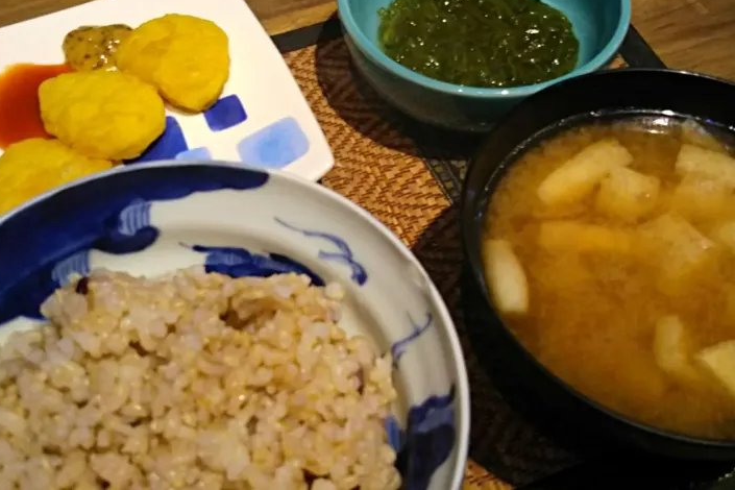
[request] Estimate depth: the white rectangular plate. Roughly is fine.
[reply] The camera is 17 inches from the white rectangular plate.
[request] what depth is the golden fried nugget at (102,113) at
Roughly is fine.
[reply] 15 inches, roughly.
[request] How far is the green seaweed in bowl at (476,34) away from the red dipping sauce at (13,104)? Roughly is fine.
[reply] Straight line: 7 inches.
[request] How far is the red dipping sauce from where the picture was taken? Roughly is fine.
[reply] It's about 16 inches away.
